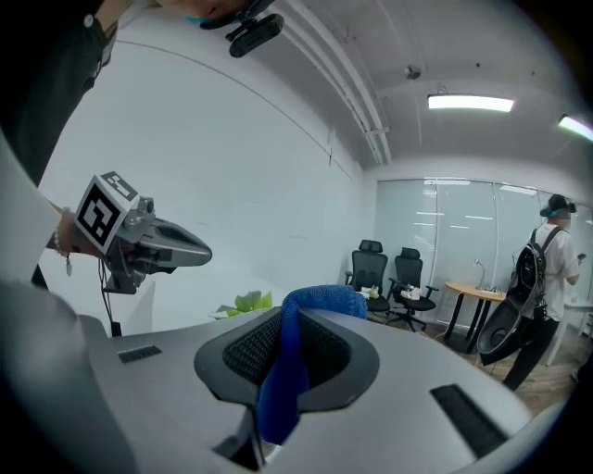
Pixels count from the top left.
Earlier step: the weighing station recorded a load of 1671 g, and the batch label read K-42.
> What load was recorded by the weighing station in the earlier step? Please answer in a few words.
1671 g
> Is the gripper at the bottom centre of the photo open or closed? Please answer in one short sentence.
The gripper is closed on a blue cloth.
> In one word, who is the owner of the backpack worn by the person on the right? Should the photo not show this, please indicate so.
Unknown
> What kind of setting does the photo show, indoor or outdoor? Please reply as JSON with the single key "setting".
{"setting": "indoor"}
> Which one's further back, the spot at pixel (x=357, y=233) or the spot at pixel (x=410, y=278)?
spot at pixel (x=357, y=233)
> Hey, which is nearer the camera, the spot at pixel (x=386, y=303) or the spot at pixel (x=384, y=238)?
spot at pixel (x=386, y=303)
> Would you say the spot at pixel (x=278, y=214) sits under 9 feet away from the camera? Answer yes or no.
yes
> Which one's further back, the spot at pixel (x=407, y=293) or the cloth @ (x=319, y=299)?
spot at pixel (x=407, y=293)
